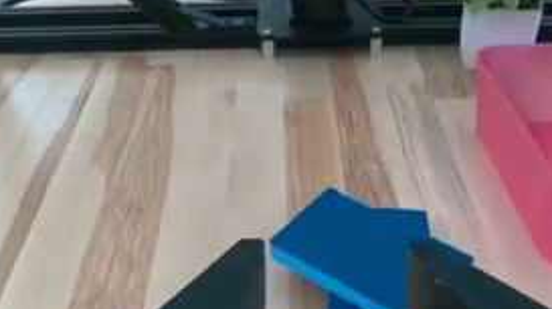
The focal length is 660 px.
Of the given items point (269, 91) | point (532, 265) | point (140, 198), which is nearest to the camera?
point (532, 265)

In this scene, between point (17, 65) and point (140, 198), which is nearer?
point (140, 198)

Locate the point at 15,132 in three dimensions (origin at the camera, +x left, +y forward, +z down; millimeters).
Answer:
(220, 551, -19)

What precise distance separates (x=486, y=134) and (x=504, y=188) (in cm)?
5.2

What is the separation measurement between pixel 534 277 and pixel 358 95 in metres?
0.24

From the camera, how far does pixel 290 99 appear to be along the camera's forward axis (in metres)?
0.59

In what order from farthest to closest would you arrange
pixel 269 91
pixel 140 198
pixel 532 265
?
pixel 269 91
pixel 140 198
pixel 532 265

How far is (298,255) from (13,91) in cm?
35.6

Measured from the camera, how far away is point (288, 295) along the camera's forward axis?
0.40 meters

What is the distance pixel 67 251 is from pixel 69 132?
147 millimetres

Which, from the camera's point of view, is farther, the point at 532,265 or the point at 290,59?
the point at 290,59

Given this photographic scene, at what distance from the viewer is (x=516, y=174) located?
45.8cm

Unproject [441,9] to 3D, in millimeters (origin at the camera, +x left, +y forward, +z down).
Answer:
(-174, 689, -153)

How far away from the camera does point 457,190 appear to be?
0.48 metres

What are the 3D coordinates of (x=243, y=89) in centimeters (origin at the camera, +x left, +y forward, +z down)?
(3.0, 60.8, -6.0)

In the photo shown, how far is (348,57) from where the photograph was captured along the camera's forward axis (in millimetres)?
654

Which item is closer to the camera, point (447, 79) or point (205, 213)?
point (205, 213)

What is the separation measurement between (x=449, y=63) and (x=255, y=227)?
0.979 ft

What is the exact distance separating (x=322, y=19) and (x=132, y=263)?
0.34 metres

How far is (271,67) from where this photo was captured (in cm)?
64.0

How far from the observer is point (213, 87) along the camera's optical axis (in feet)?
2.00

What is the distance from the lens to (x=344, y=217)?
426 mm

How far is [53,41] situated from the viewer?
670 mm
